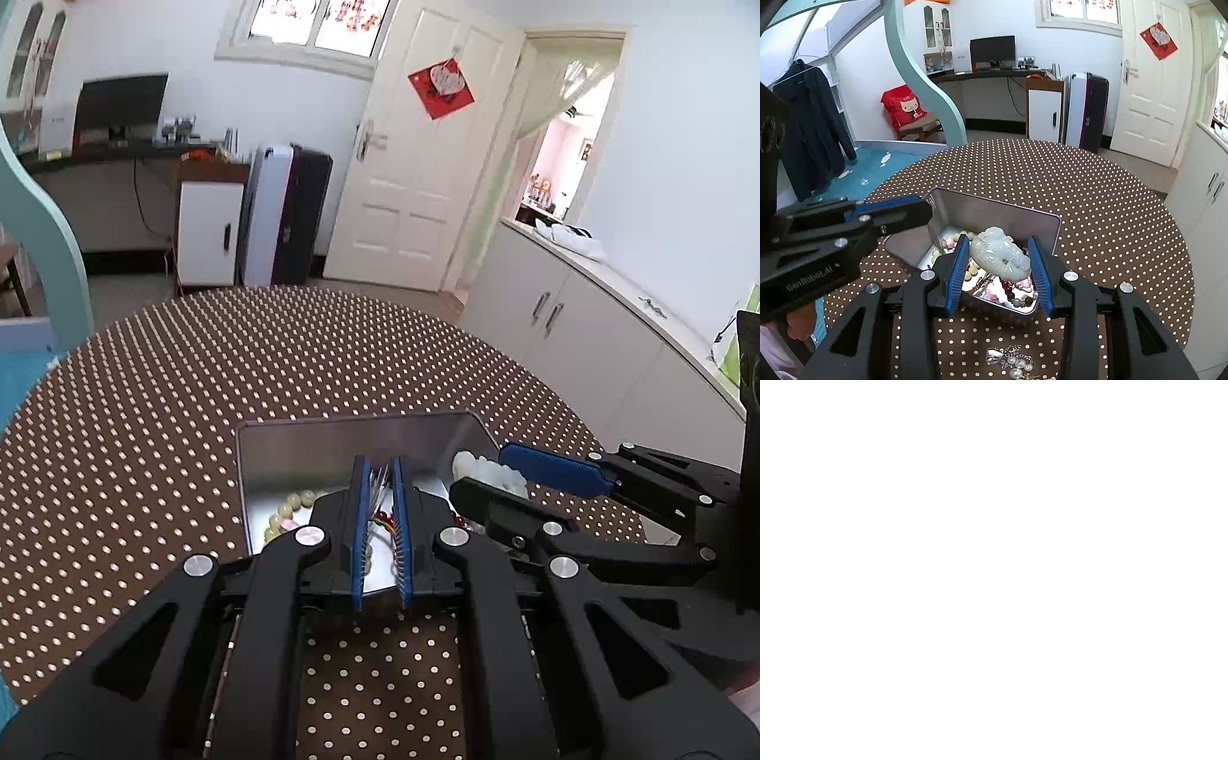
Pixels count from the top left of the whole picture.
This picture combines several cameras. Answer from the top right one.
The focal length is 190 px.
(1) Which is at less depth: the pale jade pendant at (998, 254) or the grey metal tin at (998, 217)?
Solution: The pale jade pendant.
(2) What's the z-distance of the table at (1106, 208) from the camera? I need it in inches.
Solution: 10.0 in.
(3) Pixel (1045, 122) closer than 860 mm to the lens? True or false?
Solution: False.
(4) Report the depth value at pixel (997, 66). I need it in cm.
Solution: 178.5 cm.
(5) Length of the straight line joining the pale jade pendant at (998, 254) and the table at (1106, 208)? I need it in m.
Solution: 0.217 m.
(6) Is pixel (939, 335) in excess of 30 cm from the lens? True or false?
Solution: False.
